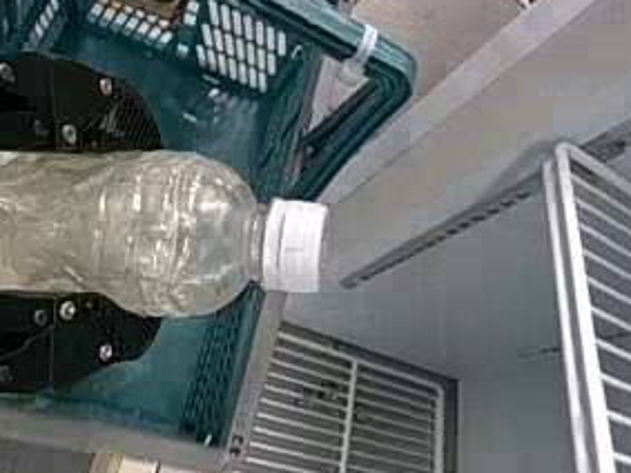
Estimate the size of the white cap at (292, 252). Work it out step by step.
Real size: about 2.8 cm
Edge pixels: (288, 291), (298, 200)
Size in the image = sqrt((298 - 288)^2 + (291 - 200)^2) = 92 px
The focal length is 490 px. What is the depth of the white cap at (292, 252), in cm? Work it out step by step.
Distance from the camera = focal length * real size / size in the image = 490 * 2.8 / 92 = 14.9 cm
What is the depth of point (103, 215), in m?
0.137
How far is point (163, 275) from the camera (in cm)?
14.0
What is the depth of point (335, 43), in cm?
16.4
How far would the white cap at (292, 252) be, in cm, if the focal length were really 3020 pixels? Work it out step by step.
Distance from the camera = focal length * real size / size in the image = 3020 * 2.8 / 92 = 91.9 cm
